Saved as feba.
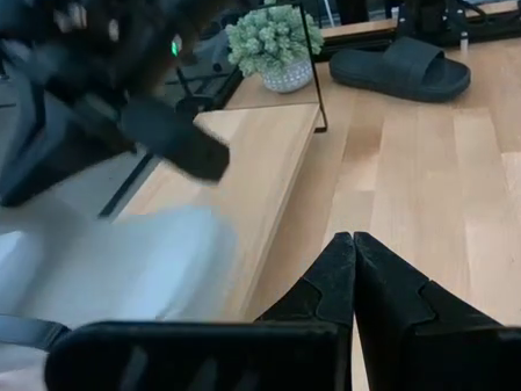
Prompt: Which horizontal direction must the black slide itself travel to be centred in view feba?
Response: left

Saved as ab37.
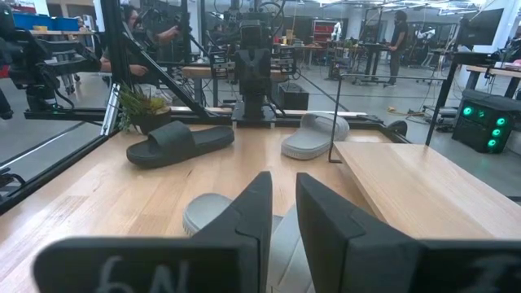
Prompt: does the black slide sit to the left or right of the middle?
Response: left

